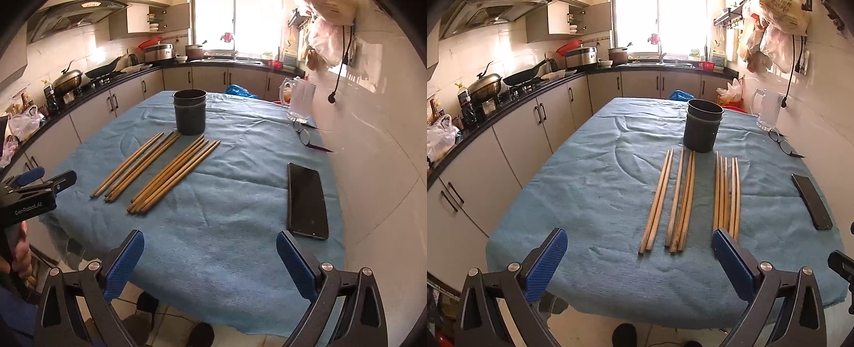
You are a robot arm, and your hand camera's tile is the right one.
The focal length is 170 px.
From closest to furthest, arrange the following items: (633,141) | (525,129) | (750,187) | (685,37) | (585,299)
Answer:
1. (585,299)
2. (750,187)
3. (633,141)
4. (525,129)
5. (685,37)

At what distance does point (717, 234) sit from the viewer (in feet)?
0.331

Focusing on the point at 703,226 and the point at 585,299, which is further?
the point at 703,226

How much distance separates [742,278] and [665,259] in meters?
0.135

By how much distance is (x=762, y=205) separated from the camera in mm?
246

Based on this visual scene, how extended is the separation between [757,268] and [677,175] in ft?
0.812

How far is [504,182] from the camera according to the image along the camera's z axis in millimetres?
737

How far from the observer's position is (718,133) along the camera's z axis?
44.5cm

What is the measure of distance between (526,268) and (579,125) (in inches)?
64.21

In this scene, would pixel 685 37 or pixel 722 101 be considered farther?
pixel 685 37

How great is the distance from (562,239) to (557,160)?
11.39 inches

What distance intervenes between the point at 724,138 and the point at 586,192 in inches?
14.74

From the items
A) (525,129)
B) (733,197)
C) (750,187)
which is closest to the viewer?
(733,197)

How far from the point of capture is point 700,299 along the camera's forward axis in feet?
0.467

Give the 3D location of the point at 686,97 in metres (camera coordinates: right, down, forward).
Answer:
(0.285, -0.467, 0.957)

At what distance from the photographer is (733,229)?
0.688ft

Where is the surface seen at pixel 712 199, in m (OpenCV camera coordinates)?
(0.120, 0.042, 0.264)

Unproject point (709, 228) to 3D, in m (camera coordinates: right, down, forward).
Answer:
(0.098, 0.078, 0.220)

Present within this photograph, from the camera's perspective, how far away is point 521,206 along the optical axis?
24.9 centimetres

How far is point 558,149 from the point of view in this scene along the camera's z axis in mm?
380

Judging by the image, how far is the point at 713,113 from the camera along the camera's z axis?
0.984ft

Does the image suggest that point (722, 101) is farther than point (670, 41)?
No

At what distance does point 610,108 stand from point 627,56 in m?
1.511
